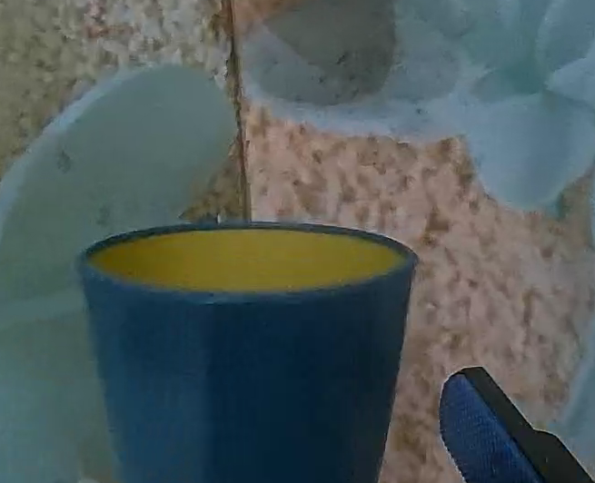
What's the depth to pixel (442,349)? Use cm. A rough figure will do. Pixel (442,349) sits about 19 centimeters away.
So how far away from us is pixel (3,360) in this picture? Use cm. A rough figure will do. Approximately 15 centimeters.
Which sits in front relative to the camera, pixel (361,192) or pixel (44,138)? pixel (44,138)
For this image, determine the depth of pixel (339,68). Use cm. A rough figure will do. Its depth is about 17 centimeters.
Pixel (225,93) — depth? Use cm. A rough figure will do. The camera is 16 centimeters from pixel (225,93).
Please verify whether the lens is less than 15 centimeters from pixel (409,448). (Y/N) N.
